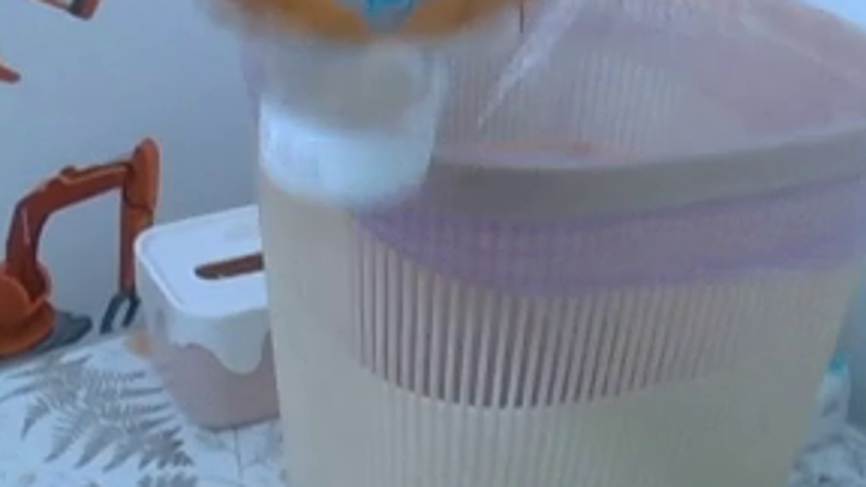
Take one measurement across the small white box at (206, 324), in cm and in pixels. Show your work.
Actual size ≈ 14.1 cm
Endpoints: (194, 221), (219, 427)
Size in the image = √((219 - 194)² + (427 - 221)²) = 208 px
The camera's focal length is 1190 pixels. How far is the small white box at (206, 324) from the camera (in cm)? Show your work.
Depth = focal length · actual size / size in the image = 1190 · 14.1 / 208 = 80.7 cm
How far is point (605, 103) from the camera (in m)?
0.627
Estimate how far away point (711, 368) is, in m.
0.449
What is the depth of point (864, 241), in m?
0.457
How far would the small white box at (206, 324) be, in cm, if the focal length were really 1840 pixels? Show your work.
Depth = focal length · actual size / size in the image = 1840 · 14.1 / 208 = 124.7 cm
